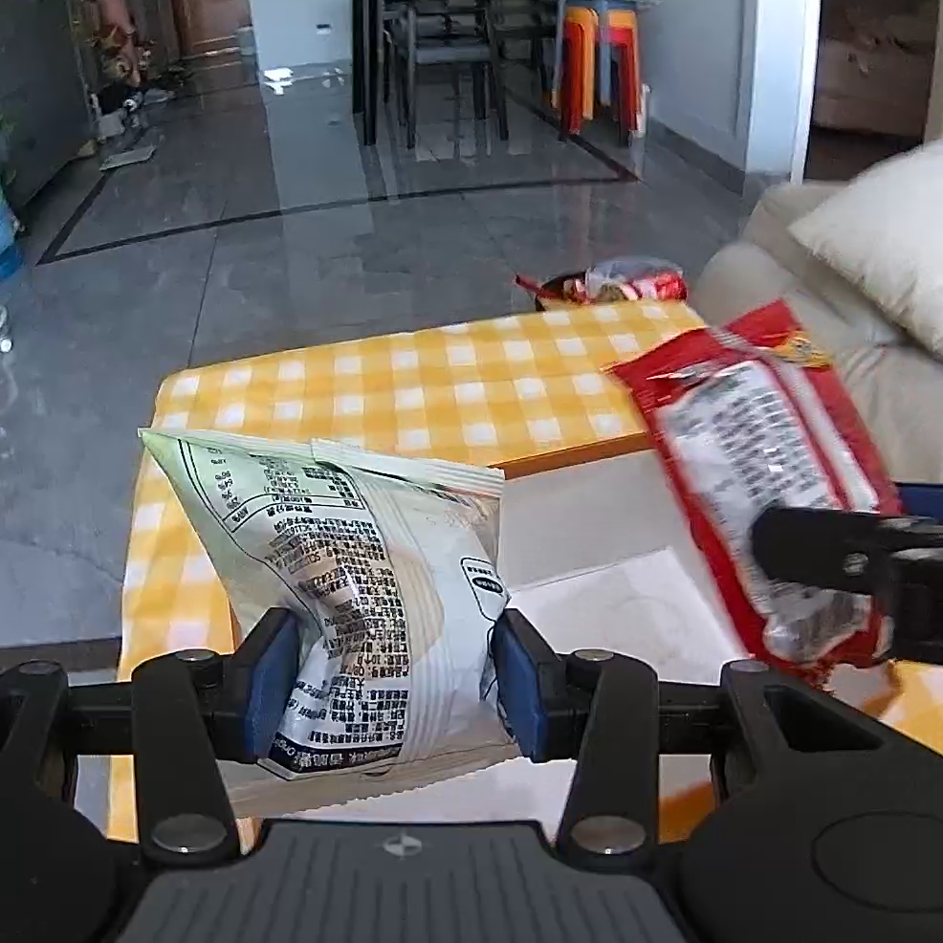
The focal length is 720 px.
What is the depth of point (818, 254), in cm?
71.8
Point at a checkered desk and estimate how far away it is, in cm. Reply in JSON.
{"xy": [447, 383], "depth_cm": 65.2}
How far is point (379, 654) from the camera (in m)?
0.13
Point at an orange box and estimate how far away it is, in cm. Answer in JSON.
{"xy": [600, 574], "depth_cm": 46.7}
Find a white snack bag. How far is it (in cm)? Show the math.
Pixel: (361, 574)
Edge pixels: (324, 441), (326, 773)
Size in the image = sqrt((326 - 324)^2 + (773 - 441)^2) = 332 px
Physical size: about 6.7 cm
Distance from the camera = focal length * physical size / size in the image = 720 * 6.7 / 332 = 14.5 cm
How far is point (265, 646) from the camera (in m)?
0.12
